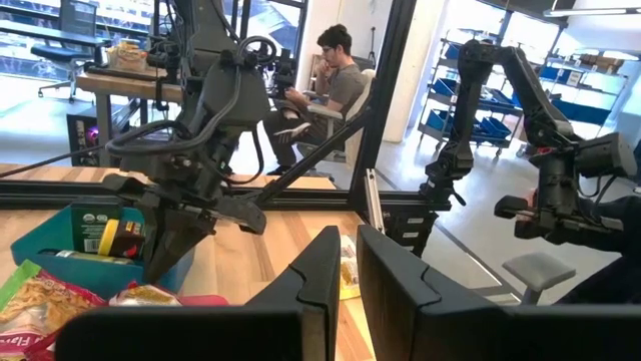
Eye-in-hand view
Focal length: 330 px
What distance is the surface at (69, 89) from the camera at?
3.7m

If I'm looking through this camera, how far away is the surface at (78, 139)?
2.3m

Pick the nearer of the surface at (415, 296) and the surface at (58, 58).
The surface at (415, 296)

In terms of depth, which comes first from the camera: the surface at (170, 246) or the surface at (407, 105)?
The surface at (170, 246)

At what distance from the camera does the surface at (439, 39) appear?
4.3m

